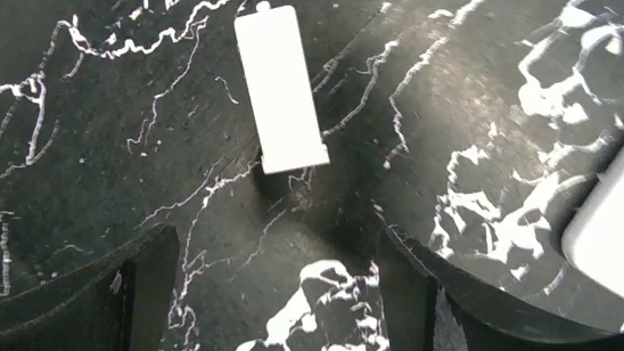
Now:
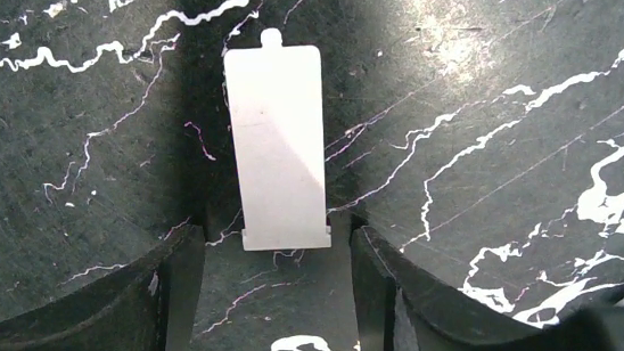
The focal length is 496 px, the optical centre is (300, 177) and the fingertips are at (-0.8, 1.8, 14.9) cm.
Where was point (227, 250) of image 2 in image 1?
[253, 179]
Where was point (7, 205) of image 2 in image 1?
[103, 161]
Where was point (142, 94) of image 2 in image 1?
[187, 61]
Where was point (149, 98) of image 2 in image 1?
[192, 63]
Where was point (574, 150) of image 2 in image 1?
[499, 54]
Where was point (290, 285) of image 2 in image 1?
[306, 208]
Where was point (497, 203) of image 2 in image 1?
[452, 109]
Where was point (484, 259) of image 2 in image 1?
[458, 163]
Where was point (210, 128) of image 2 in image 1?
[232, 79]
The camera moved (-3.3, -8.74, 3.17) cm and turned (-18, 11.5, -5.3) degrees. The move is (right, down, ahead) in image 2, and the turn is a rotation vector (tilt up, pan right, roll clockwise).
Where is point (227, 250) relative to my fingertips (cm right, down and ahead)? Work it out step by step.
In image 1: (253, 179)
Lens distortion: small
Without the rotation = (253, 179) rotated by (18, -11.5, 5.3) degrees = (151, 4)
Disparity in y = 4 - 250 = -246 px
Pixels from centre = 4 - 177 = -173 px
Depth = (focal length * move down - pixels from centre * move ahead) / disparity = (496 * (-8.74) - (-173) * 3.17) / (-246) = (-4335.04 - (-548.41)) / (-246) = -3786.63 / (-246) = 15.4 cm
Right of the camera = (x - centre x) * depth / focal length = (227 - 300) * 15.4 / 496 = -2.3 cm
Down from the camera = (y - centre y) * depth / focal length = (250 - 177) * 15.4 / 496 = 2.3 cm
From the fingertips = (right, down, depth) - fingertips = (-2.3, 2.3, 15.4) - (-0.8, 1.8, 14.9) = (-1.5, 0.5, 0.5) cm
Is that point where the fingertips would close? yes
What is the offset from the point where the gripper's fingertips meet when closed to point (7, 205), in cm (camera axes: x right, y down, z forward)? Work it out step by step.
In image 1: (103, 161)
Lens distortion: small
Without the rotation = (103, 161) rotated by (18, -11.5, 5.3) degrees = (-34, -42)
Disparity in y = -42 - 205 = -247 px
Pixels from centre = -42 - 177 = -219 px
Depth = (focal length * move down - pixels from centre * move ahead) / disparity = (496 * (-8.74) - (-219) * 3.17) / (-247) = (-4335.04 - (-694.23)) / (-247) = -3640.81 / (-247) = 14.7 cm
Right of the camera = (x - centre x) * depth / focal length = (7 - 300) * 14.7 / 496 = -8.7 cm
Down from the camera = (y - centre y) * depth / focal length = (205 - 177) * 14.7 / 496 = 0.8 cm
From the fingertips = (right, down, depth) - fingertips = (-8.7, 0.8, 14.7) - (-0.8, 1.8, 14.9) = (-7.9, -1.0, -0.2) cm
Is that point where the fingertips would close? no
